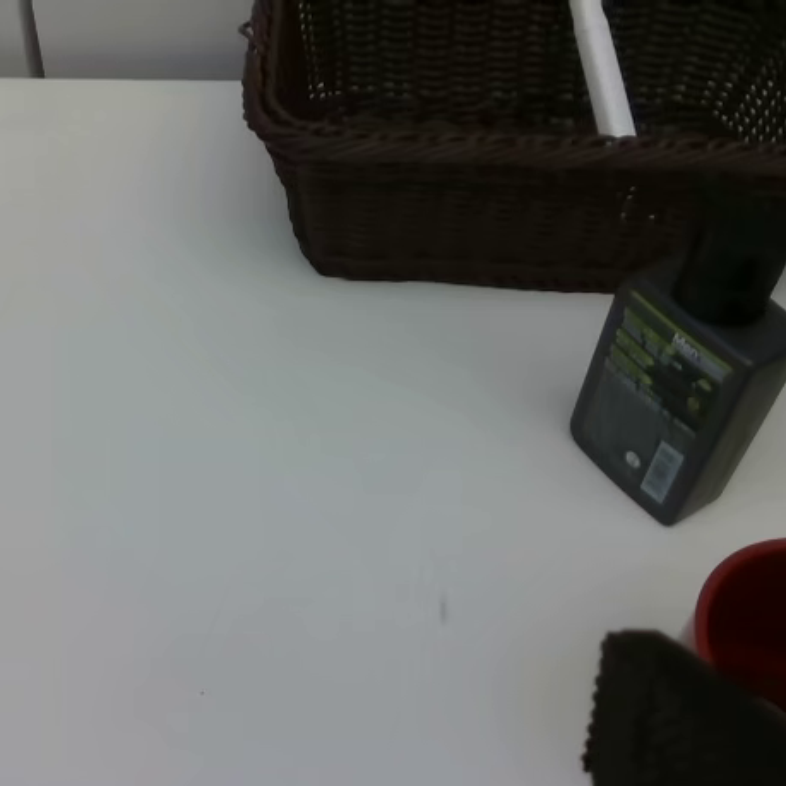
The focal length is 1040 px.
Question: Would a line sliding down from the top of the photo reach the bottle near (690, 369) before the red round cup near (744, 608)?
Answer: Yes

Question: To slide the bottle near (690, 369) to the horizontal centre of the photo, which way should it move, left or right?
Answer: Left

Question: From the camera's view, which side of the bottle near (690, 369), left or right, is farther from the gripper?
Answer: Right

